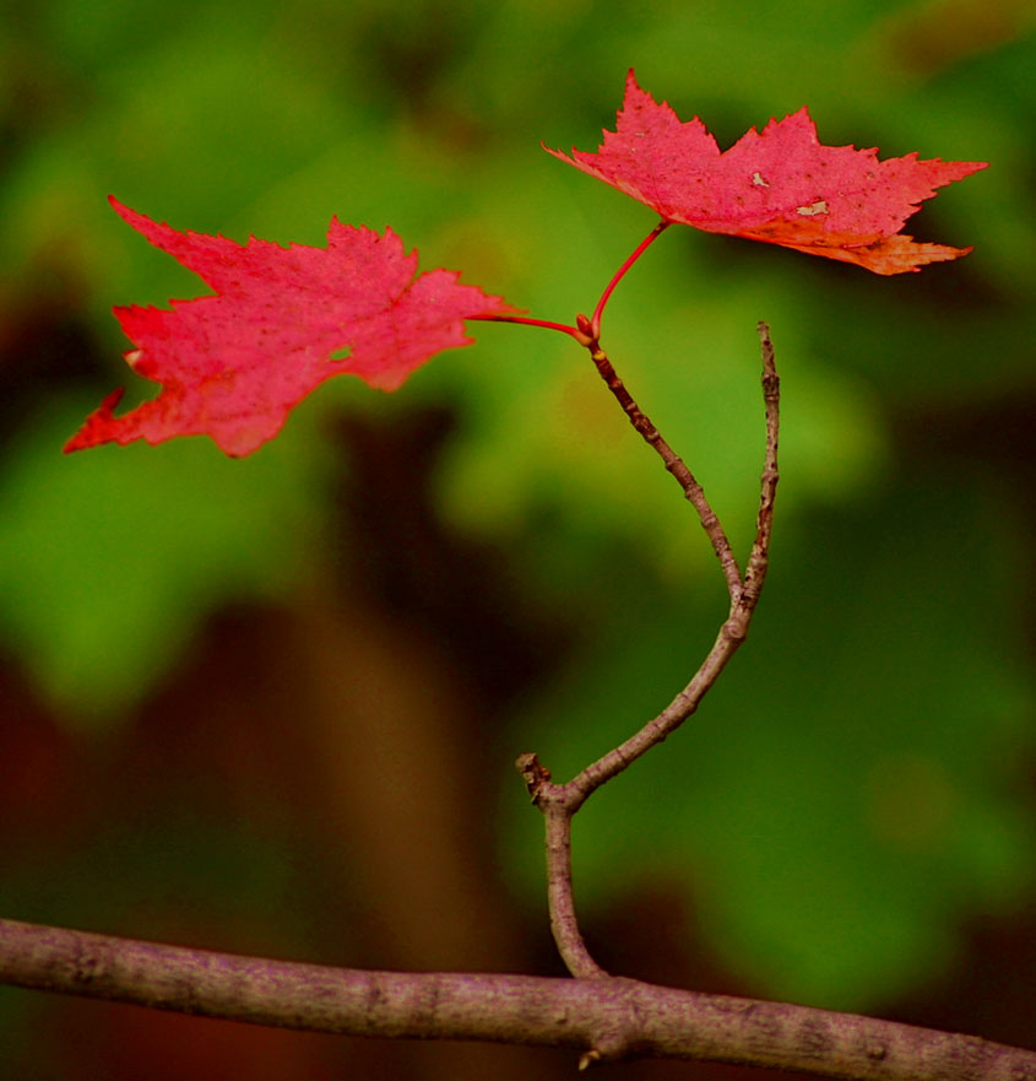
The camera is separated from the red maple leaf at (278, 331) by 10 inches.
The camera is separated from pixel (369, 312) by 10 inches.
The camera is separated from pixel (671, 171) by 12 inches.
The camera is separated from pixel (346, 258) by 11 inches.
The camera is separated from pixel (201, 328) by 10 inches.
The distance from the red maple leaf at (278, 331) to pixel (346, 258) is 1 inch.
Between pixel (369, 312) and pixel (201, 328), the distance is 1 inch.
